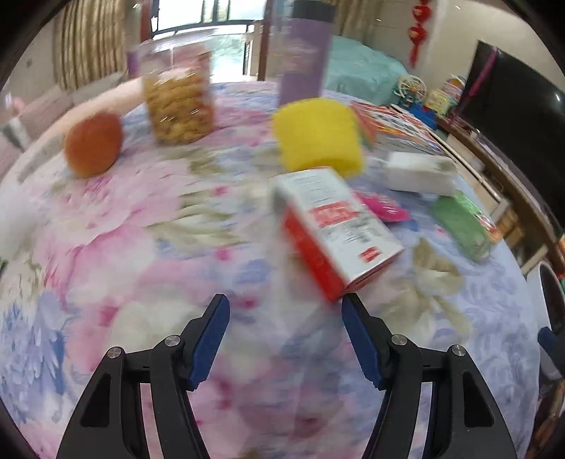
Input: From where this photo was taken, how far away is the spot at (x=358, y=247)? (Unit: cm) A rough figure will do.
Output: 10
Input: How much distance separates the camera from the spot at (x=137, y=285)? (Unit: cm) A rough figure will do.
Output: 10
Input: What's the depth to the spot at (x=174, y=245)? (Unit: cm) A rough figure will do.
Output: 12
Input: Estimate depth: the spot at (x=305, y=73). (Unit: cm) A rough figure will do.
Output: 19
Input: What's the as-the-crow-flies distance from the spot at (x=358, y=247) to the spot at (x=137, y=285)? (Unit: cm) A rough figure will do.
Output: 12
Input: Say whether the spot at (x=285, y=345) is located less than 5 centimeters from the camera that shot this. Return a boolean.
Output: False
